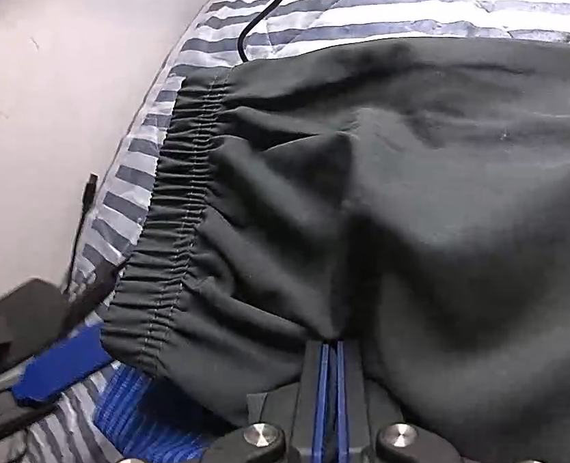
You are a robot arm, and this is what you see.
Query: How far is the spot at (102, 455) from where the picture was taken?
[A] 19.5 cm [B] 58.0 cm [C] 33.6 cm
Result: A
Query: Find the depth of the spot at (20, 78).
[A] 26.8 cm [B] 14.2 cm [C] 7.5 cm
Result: A
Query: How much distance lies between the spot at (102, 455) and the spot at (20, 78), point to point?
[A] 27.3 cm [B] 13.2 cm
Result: A
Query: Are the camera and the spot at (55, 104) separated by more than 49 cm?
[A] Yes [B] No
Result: B
